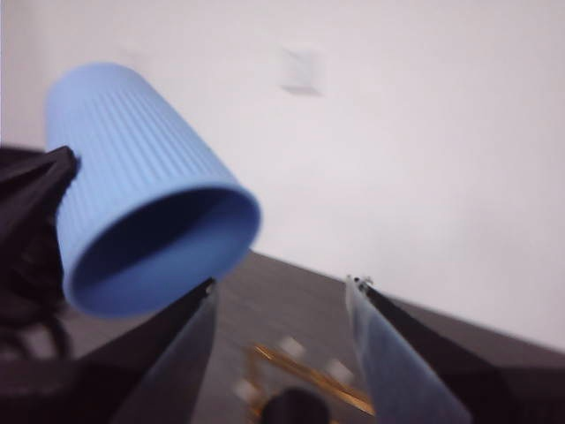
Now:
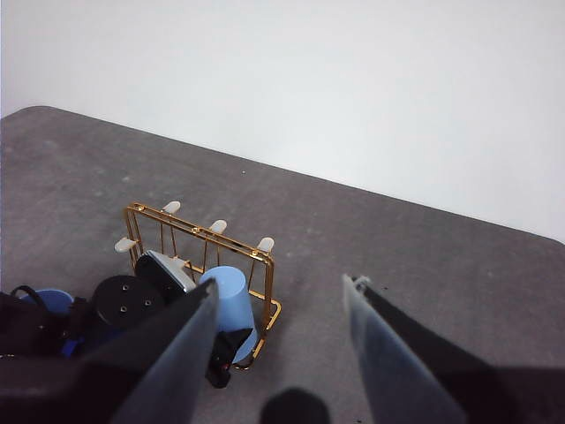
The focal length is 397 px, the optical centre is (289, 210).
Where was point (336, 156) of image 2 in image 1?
[472, 294]
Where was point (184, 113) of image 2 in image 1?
[310, 242]
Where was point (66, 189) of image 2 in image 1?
hidden
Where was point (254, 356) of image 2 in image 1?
out of view
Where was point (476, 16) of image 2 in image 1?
out of view
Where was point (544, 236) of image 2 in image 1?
out of view
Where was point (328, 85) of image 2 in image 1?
[460, 221]
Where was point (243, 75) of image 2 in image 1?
[368, 210]
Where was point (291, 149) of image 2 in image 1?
[418, 283]
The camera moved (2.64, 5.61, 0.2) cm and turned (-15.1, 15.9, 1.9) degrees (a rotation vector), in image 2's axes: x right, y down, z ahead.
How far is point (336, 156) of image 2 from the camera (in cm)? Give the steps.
In image 1: (472, 294)
Lens distortion: small
Without the rotation = (472, 294) rotated by (15.1, -15.9, -1.9) degrees = (349, 181)
Parallax in y = 181 - 156 = 25 px
Pixels from centre = 181 - 210 = -29 px
Depth = (focal length · move down - pixels from centre · move ahead) / parallax = (397 · 5.61 - (-29) · 0.2) / 25 = (2227.17 - (-5.8)) / 25 = 2232.97 / 25 = 89.3 cm
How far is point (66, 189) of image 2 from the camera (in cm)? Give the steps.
In image 1: hidden, so can't triangulate
Estimated depth ≈ 81.1 cm
